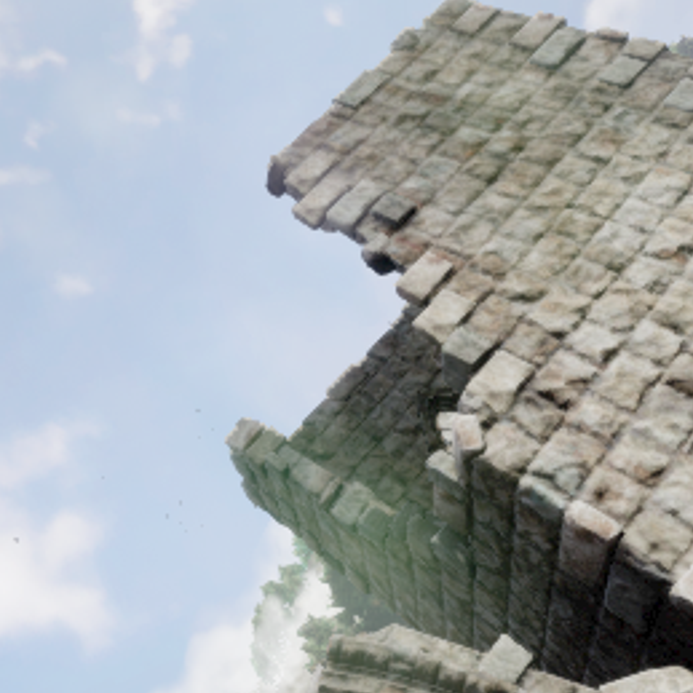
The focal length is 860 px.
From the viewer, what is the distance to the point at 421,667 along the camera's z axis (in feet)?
23.0

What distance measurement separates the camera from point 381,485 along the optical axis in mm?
14232

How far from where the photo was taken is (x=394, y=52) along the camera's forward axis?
11.7m

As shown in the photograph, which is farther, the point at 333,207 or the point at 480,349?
the point at 333,207

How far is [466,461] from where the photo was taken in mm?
8245

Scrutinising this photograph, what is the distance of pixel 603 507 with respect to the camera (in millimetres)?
7824

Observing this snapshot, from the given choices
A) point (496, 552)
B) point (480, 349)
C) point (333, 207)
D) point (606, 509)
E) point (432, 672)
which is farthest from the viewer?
point (333, 207)

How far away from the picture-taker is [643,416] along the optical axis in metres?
8.27

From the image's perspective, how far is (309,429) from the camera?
14.9 m

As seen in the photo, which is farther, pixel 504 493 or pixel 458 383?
pixel 458 383

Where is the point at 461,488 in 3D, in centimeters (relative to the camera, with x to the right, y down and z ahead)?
(96, 123, 875)

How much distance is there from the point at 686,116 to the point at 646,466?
448cm

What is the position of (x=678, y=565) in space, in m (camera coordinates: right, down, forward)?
(2.36, 1.54, 7.53)

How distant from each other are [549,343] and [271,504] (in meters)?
6.55

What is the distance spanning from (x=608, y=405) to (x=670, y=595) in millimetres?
1582

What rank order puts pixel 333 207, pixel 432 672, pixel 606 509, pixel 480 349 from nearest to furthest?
1. pixel 432 672
2. pixel 606 509
3. pixel 480 349
4. pixel 333 207

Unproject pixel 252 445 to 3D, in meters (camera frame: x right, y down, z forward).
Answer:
(-1.48, 1.36, 12.94)

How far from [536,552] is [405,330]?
752 cm

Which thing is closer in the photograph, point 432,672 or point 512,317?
point 432,672

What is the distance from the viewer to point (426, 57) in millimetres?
11517

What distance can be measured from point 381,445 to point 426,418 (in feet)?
2.85

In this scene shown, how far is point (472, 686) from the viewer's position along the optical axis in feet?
22.7

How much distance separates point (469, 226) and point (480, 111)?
1.94 metres
